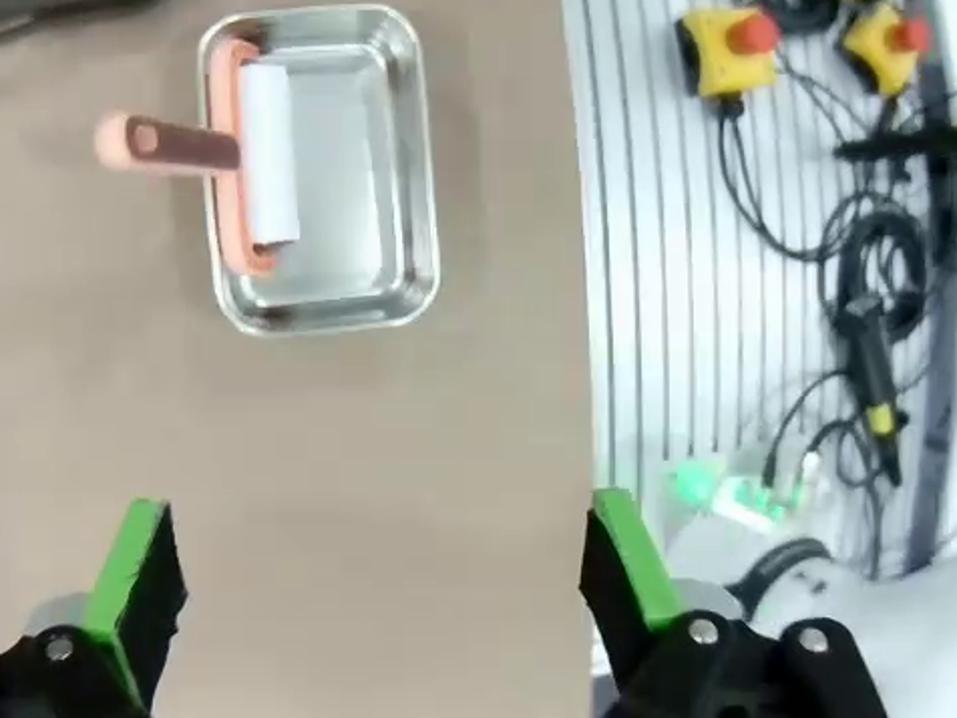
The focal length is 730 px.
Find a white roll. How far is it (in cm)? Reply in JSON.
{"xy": [262, 87], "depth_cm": 39.4}
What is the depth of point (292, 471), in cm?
46.8
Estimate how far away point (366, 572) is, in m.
0.483
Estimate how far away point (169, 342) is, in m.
0.448
